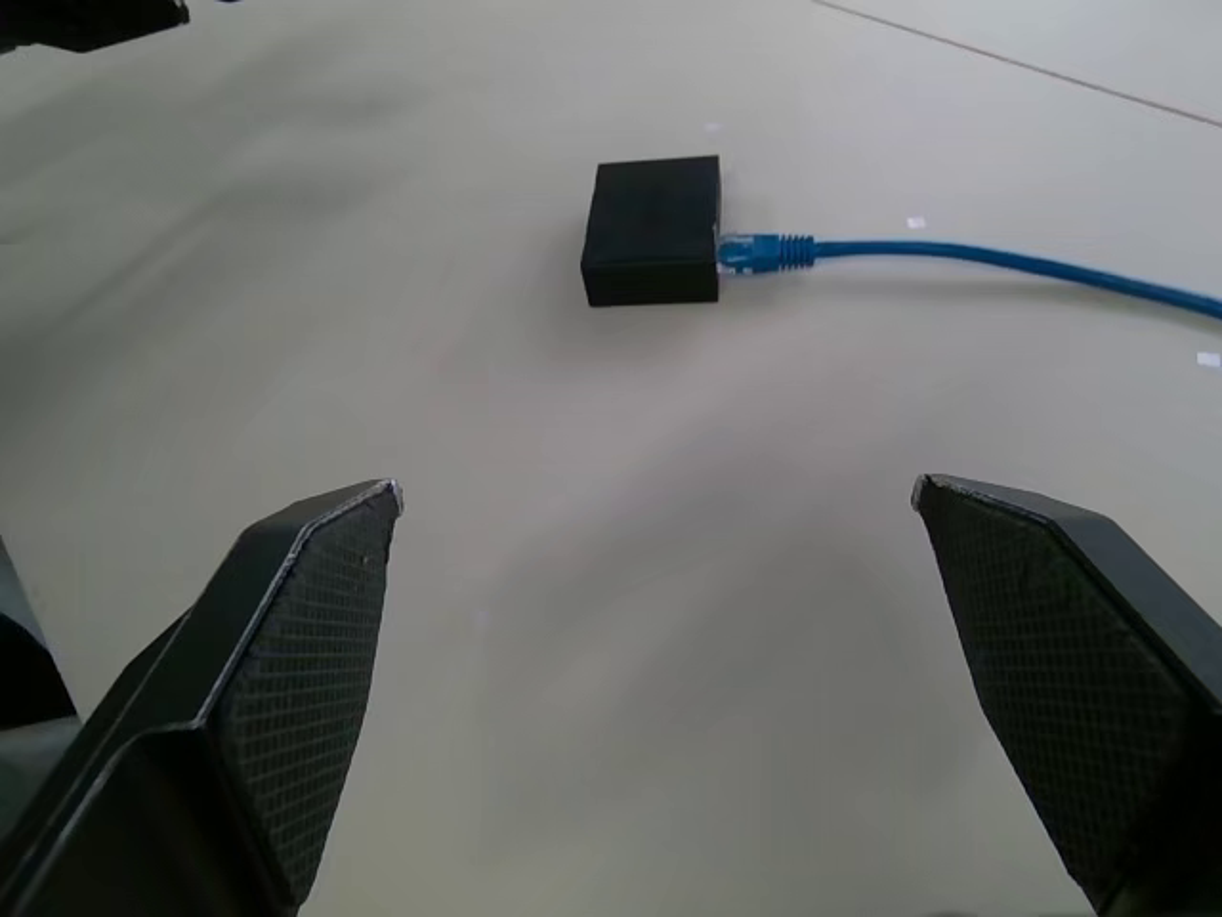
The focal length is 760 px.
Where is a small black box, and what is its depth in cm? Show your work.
Position in the image: (655, 211)
Edge pixels: (587, 231), (716, 231)
Size in the image = 716 - 587 = 129 px
True size ≈ 4.0 cm
Distance from the camera = focal length * true size / size in the image = 760 * 4.0 / 129 = 23.6 cm
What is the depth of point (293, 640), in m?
0.067
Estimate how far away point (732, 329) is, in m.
0.210
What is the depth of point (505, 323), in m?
0.231
